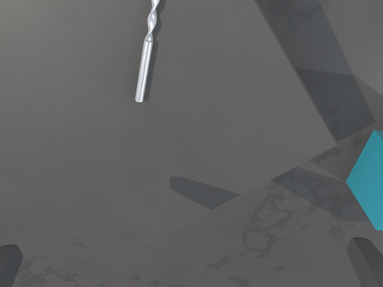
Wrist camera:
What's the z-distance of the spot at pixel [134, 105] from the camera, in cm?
13.9 centimeters
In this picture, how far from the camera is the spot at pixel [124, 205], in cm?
17.1 centimeters
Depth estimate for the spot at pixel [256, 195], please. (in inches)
9.2 inches
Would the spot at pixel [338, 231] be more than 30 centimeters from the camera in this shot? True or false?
false
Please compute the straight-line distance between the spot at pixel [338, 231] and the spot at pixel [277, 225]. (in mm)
52 millimeters
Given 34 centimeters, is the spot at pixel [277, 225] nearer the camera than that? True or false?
true
